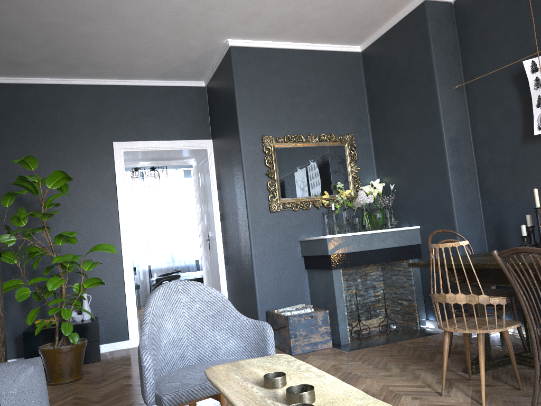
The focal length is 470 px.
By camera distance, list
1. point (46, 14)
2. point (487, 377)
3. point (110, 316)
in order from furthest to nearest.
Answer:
point (110, 316) > point (46, 14) > point (487, 377)

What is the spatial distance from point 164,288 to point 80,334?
8.80 feet

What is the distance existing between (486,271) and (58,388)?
3.26 metres

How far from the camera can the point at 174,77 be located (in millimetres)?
5477

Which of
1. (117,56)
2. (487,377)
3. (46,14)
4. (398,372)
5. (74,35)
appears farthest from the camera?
(117,56)

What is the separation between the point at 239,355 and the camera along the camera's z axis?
2.31 meters

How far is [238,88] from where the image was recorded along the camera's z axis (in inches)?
183

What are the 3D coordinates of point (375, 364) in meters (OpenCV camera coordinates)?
(0.76, 1.12, 3.40)

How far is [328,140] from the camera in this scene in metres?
4.88

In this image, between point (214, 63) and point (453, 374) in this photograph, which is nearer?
point (453, 374)

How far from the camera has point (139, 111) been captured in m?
5.42

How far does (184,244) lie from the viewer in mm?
9956

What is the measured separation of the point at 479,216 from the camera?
4.09 meters

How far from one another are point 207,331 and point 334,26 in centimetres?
343

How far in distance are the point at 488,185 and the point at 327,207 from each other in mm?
1516

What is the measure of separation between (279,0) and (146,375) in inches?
130

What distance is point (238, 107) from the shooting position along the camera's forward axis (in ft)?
15.2

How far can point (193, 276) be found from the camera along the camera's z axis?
24.3ft

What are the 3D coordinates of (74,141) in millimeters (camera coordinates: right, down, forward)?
(-2150, -758, 5146)

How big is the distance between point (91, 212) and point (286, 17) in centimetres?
289

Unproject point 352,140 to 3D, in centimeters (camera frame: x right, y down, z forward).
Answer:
(88, -74, 499)

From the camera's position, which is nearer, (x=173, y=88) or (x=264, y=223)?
(x=264, y=223)

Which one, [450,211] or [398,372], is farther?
[450,211]
